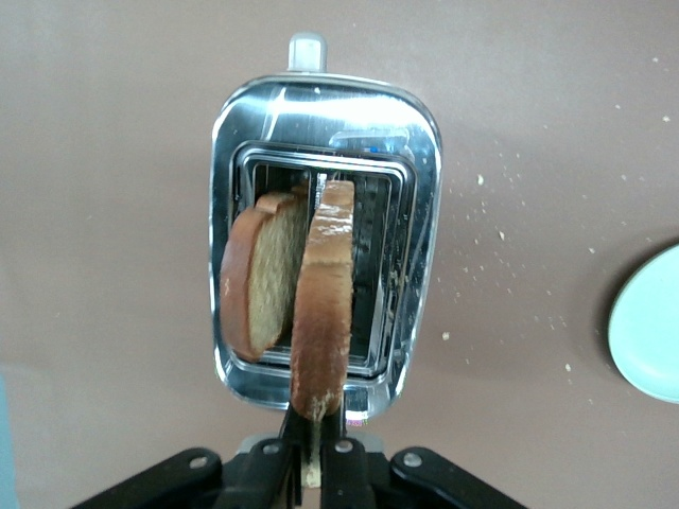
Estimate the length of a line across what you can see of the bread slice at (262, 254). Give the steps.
Actual size ~ 11.2 cm
Edges: (245, 360), (273, 192)
Size in the image = sqrt((273 - 245)**2 + (360 - 192)**2) = 170 px
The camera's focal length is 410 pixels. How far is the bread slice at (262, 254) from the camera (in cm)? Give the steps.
Depth = focal length * actual size / size in the image = 410 * 11.2 / 170 = 27.0 cm
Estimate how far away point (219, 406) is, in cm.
54.8
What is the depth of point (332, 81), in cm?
24.4
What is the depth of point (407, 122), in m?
0.24
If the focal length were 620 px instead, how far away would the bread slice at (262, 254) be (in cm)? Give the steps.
Depth = focal length * actual size / size in the image = 620 * 11.2 / 170 = 40.8 cm
